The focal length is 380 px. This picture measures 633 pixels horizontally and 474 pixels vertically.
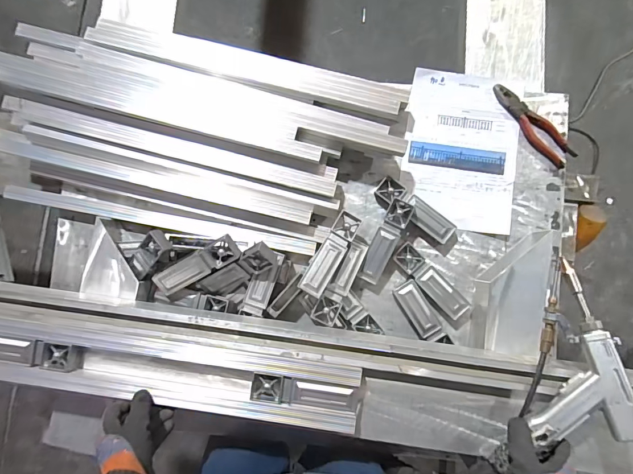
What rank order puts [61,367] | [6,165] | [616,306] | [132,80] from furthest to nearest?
[616,306]
[6,165]
[132,80]
[61,367]

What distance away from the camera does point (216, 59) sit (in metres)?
0.719

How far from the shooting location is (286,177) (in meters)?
0.694

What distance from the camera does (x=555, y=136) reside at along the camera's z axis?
680mm

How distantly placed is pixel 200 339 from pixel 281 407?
0.507 ft

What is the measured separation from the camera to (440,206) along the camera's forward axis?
0.688 meters

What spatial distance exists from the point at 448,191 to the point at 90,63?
671mm

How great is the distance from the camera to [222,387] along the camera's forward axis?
57.6 cm

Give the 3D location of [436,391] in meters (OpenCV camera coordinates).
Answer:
(0.180, 0.232, 0.568)

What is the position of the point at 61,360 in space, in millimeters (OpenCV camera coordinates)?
(-381, 185, 571)

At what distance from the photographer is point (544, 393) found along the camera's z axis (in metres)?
0.550

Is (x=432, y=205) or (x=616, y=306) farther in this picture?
(x=616, y=306)

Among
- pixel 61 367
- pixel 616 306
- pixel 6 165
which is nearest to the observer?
pixel 61 367

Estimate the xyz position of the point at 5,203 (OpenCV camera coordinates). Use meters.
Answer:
(-0.927, -0.100, 1.140)

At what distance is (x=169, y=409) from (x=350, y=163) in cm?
50.9

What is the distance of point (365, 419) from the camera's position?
561 millimetres

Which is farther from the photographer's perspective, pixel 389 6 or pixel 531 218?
pixel 389 6

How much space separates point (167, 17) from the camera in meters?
0.734

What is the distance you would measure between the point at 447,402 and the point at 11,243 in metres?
1.328

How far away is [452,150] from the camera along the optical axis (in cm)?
70.1

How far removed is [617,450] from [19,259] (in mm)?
1570

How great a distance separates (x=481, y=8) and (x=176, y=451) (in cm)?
146.4
